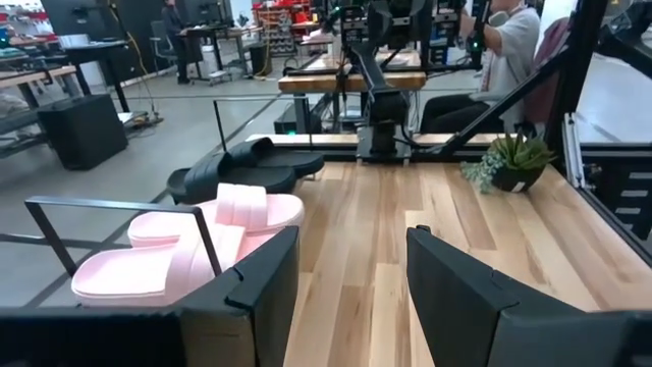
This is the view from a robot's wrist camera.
Say the depth of the pink slides at pixel (195, 250). Measure in cm. No need to be exact. Reply in plain English. The camera is 37 cm from the pink slides at pixel (195, 250).
Find the plant and give the pixel. (509, 164)
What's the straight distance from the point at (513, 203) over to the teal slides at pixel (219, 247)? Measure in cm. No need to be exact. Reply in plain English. I can't spot any teal slides.
Tell me the distance from the viewpoint to the point at (164, 81). Measure in cm. No need to be exact. Reply in plain English. The point at (164, 81) sits about 601 cm away.
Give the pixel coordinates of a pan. No pan in view, so I can't say.
